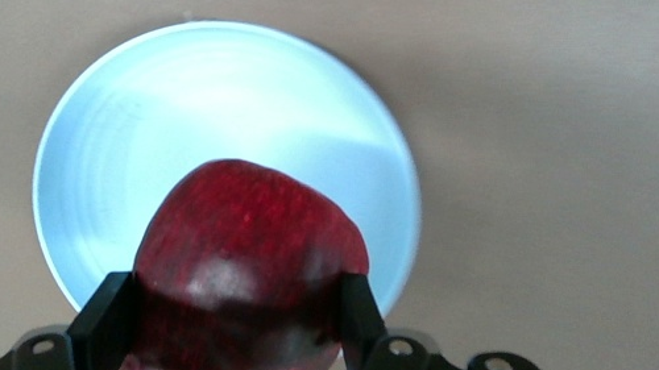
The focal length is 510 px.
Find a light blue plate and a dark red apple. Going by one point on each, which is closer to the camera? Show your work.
Light blue plate: pixel (189, 95), depth ≈ 26.9 cm
Dark red apple: pixel (244, 254), depth ≈ 13.0 cm
Depths: 13.0 < 26.9
Closer to the camera: dark red apple
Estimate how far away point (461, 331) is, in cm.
29.7
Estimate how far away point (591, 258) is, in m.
0.282
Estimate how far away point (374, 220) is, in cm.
27.2
